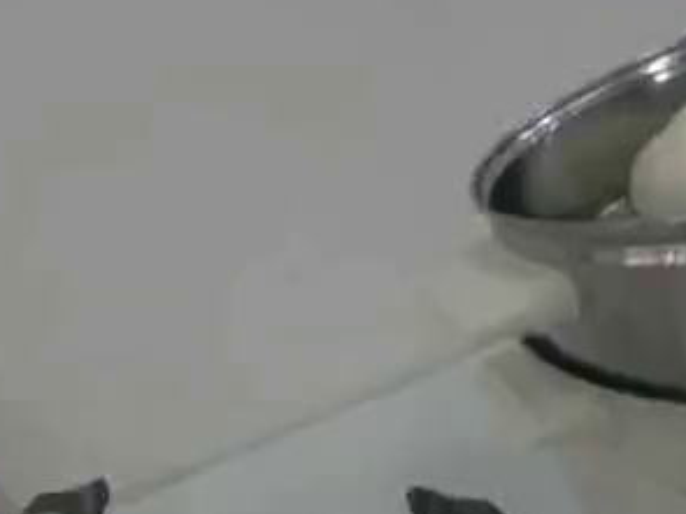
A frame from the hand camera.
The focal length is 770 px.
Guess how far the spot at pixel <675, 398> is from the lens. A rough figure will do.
Around 0.31m.
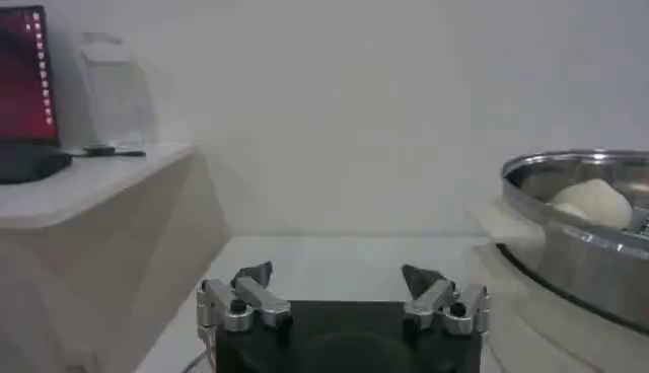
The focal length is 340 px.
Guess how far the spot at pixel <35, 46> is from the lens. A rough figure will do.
Around 0.62m.
